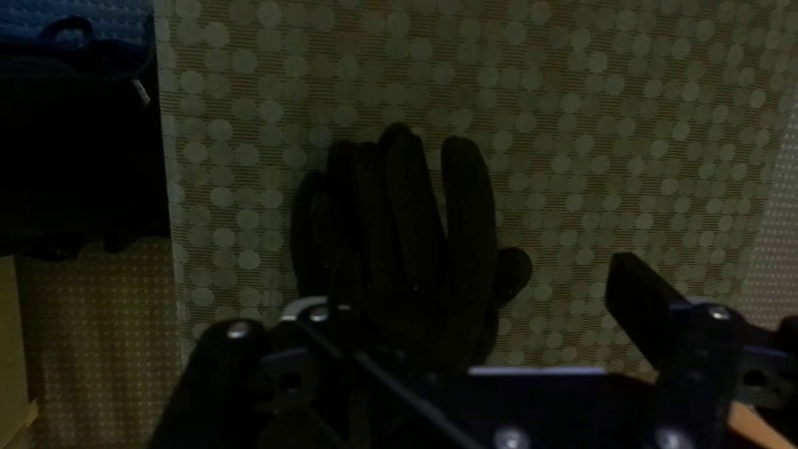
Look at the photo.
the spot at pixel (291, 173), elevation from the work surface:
0.0 cm
